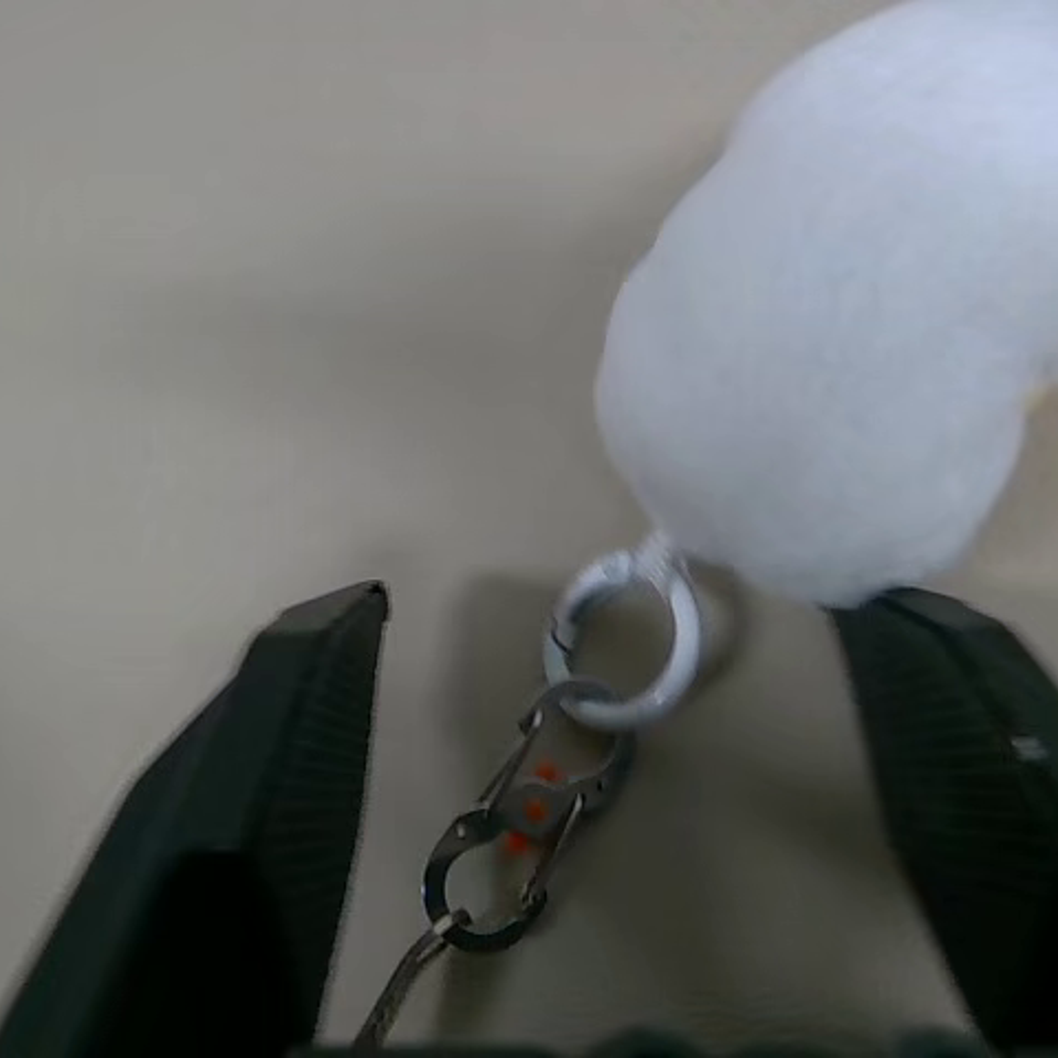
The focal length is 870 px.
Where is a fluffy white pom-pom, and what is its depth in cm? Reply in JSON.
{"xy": [898, 309], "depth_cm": 8.2}
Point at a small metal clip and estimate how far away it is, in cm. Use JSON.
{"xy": [512, 838], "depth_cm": 10.5}
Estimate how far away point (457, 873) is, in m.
0.105
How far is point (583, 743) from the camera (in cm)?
10.9
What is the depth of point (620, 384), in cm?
9.9
